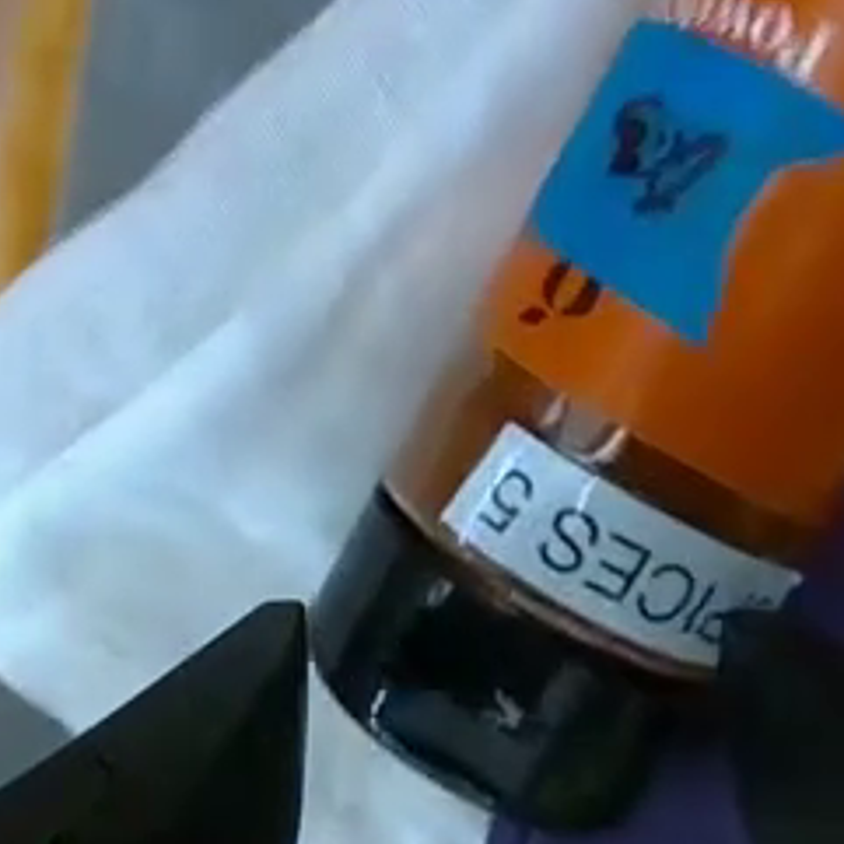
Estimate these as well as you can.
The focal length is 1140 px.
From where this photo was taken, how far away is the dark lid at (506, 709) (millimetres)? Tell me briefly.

Somewhere near 113 millimetres.

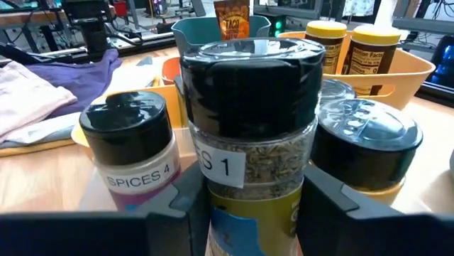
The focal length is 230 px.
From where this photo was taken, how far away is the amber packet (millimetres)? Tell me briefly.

Somewhere near 480 millimetres.

